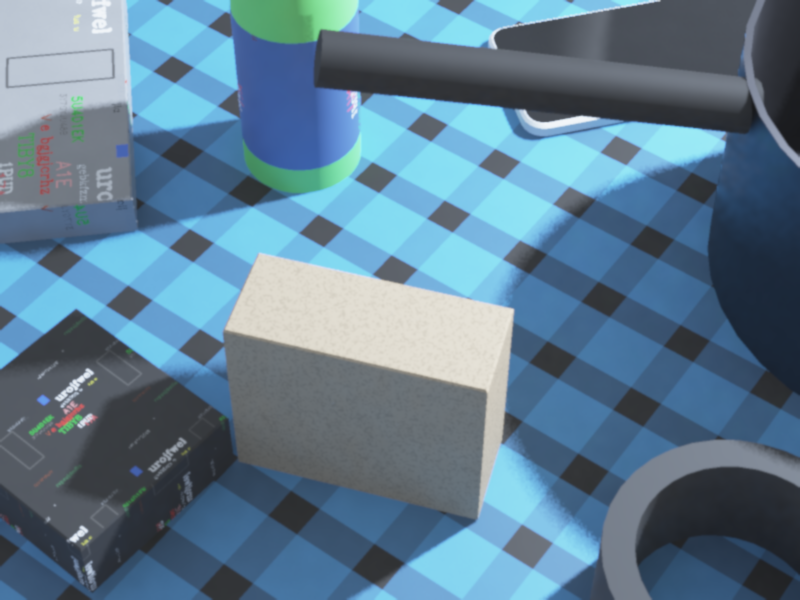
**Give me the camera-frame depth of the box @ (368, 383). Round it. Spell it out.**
Fifty-nine centimetres

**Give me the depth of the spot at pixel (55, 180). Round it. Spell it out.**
Seventy-three centimetres

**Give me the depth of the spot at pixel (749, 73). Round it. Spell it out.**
Sixty-four centimetres

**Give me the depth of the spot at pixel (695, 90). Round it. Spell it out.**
Sixty-three centimetres

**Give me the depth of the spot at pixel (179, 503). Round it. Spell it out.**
Sixty-four centimetres

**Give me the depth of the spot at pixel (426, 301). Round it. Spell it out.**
Sixty centimetres

